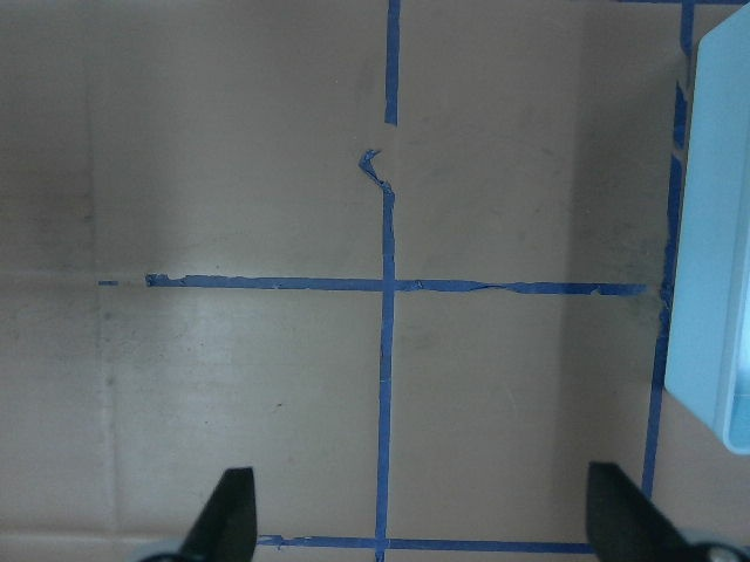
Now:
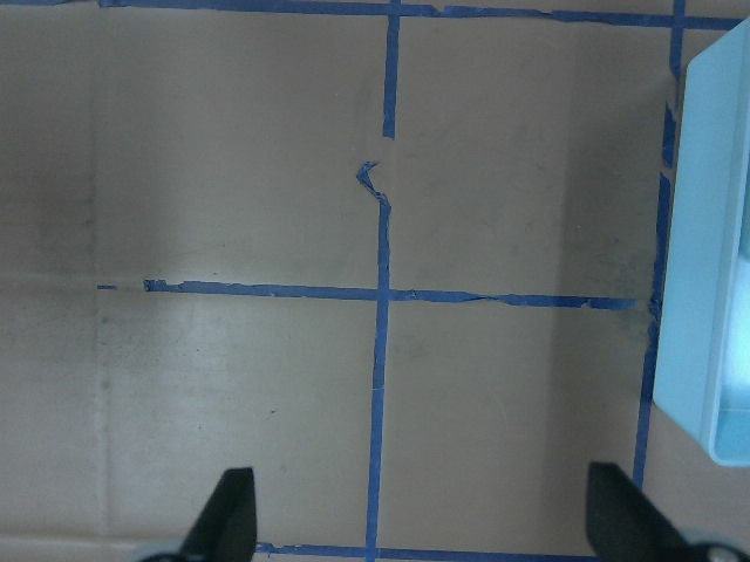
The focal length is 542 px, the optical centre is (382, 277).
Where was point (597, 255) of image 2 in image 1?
[606, 241]
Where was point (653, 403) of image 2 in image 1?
[664, 390]
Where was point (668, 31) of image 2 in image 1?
[678, 7]
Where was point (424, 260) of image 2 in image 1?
[430, 249]
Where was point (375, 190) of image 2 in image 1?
[378, 178]
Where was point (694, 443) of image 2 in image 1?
[707, 430]
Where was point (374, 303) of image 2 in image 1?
[379, 294]
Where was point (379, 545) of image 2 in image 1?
[388, 535]
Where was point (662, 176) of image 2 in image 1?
[673, 158]
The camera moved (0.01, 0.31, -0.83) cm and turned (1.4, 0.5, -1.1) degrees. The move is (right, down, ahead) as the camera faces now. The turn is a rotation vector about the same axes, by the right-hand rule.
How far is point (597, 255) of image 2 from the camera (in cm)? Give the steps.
Same point in image 1: (606, 241)
Lens distortion: small
Without the rotation = (606, 241) rotated by (-1.4, -0.5, 1.1) degrees = (601, 259)
Disparity in x = 601 - 597 = 4 px, too small to triangulate
Depth by eye ≈ 46.9 cm
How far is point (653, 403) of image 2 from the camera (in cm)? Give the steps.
Same point in image 1: (664, 390)
Lens distortion: small
Without the rotation = (664, 390) rotated by (-1.4, -0.5, 1.1) degrees = (657, 409)
Disparity in y = 409 - 403 = 6 px, too small to triangulate
Depth by eye ≈ 48.2 cm
